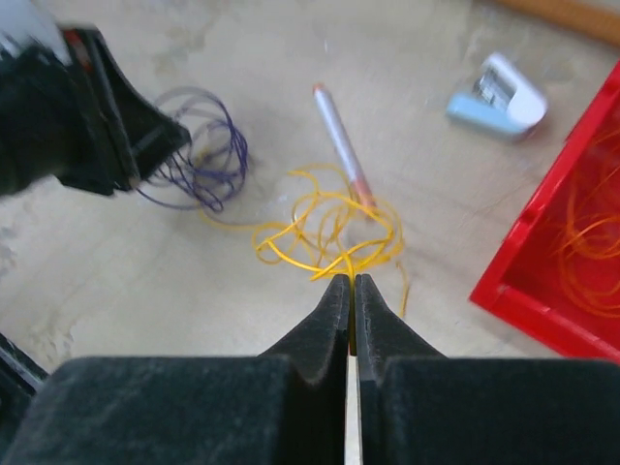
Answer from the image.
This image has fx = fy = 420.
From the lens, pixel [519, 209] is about 30cm away.
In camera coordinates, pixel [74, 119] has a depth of 25cm.
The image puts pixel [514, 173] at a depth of 30cm.
